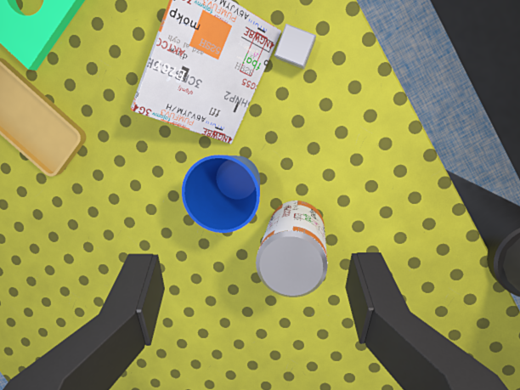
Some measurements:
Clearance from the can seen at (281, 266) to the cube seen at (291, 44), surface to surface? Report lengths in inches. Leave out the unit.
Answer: 5.9
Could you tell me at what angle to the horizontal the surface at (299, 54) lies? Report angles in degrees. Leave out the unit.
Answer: 0
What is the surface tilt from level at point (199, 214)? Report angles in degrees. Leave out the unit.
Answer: 81
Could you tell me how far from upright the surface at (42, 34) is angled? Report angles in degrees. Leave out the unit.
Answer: 90
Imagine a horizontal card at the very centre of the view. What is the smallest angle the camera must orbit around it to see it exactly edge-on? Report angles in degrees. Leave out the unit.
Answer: 75
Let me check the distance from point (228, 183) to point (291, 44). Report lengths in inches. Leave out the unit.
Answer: 6.8
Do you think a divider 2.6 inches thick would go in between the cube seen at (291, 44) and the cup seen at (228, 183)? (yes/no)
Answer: Yes.
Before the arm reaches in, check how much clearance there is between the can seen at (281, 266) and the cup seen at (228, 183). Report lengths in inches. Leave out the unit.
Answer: 0.8
